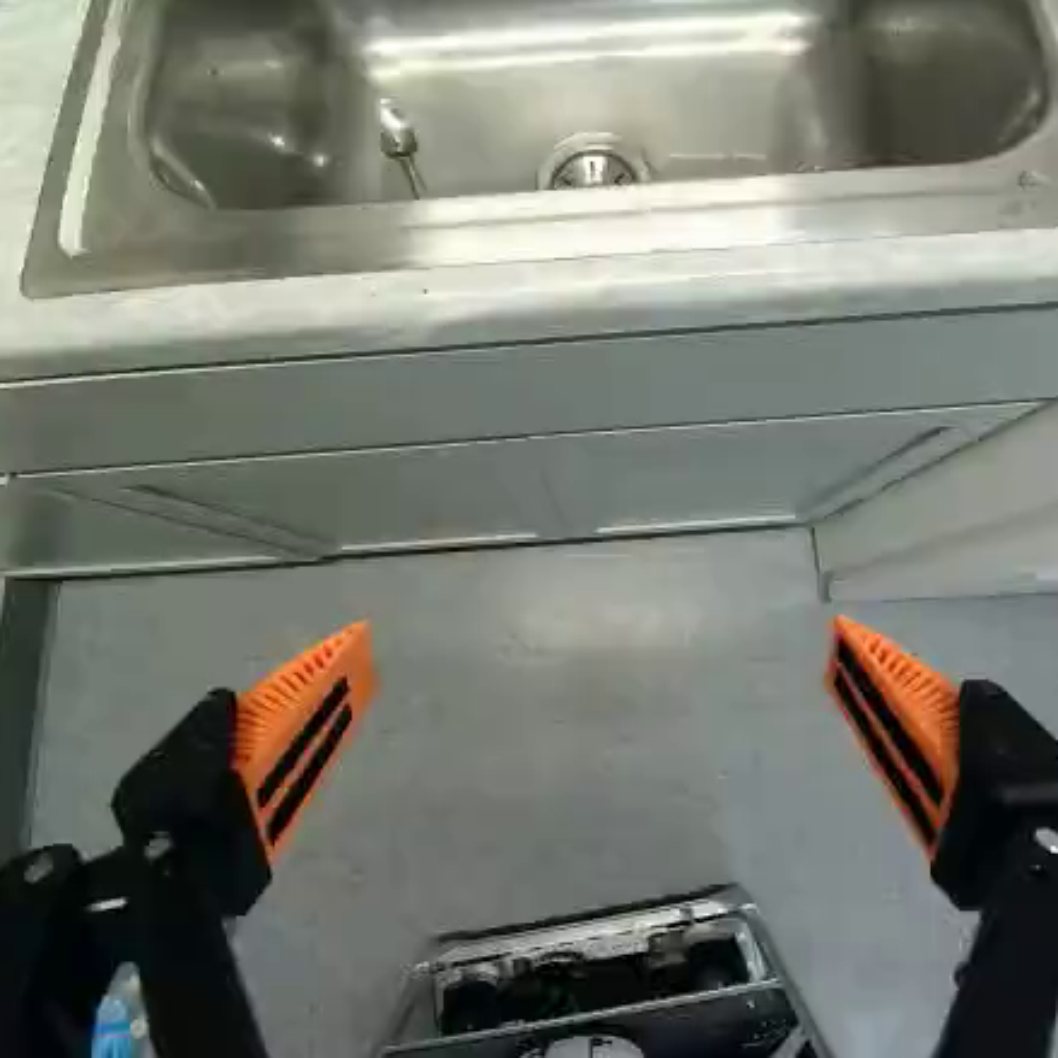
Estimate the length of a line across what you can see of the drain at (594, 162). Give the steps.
Actual size ≈ 9.3 cm
Edge pixels: (545, 162), (642, 162)
Size in the image = 642 - 545 = 97 px
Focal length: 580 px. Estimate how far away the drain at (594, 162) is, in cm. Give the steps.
Depth = focal length * actual size / size in the image = 580 * 9.3 / 97 = 55.6 cm
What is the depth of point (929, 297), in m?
0.305
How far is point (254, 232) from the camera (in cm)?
30.4
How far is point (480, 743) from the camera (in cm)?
102.6
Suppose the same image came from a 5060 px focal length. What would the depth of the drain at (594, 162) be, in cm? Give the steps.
Depth = focal length * actual size / size in the image = 5060 * 9.3 / 97 = 485.1 cm
